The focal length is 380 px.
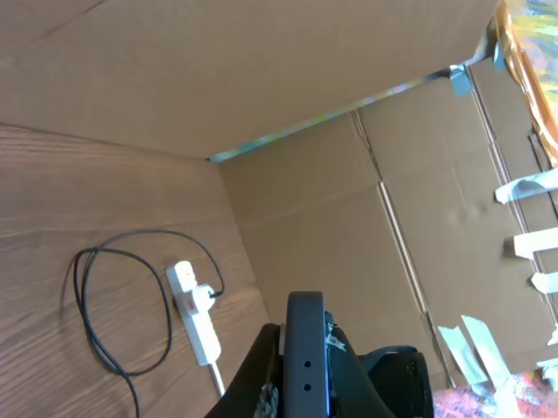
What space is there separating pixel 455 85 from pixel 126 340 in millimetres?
943

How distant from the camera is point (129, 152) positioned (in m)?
0.78

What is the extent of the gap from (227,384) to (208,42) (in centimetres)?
67.0

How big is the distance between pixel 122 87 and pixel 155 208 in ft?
0.99

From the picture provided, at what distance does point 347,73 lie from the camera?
75.7cm

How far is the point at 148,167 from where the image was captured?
32.52 inches

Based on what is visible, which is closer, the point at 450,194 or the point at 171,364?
the point at 171,364

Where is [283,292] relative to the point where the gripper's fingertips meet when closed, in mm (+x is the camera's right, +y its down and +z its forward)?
(7, 208, 1009)

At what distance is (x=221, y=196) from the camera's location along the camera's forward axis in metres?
1.10

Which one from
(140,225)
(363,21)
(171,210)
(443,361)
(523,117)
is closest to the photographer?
(363,21)

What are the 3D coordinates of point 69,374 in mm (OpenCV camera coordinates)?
(-268, 212, 501)

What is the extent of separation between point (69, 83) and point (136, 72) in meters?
0.08

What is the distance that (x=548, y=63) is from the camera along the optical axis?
2.921 ft

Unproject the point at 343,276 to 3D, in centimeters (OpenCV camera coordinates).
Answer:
(18.2, 19.1, 105.1)

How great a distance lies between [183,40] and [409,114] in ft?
2.26

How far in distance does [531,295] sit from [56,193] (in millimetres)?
1067

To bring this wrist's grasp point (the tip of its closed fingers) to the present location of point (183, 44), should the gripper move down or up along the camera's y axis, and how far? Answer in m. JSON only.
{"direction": "up", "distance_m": 0.245}

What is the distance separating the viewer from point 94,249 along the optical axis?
0.61m

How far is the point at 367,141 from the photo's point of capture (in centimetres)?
101.9

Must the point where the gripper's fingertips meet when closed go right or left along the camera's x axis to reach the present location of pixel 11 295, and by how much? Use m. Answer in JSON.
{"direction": "left", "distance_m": 0.324}

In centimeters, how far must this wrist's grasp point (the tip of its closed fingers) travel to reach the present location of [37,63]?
48.8

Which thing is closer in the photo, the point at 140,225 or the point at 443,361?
the point at 140,225

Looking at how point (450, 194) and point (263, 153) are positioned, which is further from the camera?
point (263, 153)

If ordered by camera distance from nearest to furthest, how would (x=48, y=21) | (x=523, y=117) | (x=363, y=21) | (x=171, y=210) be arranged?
(x=48, y=21), (x=363, y=21), (x=171, y=210), (x=523, y=117)

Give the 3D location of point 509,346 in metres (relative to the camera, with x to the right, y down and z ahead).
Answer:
(0.607, 0.363, 0.942)

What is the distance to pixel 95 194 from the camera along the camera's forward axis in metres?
0.66

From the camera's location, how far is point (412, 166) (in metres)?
0.99
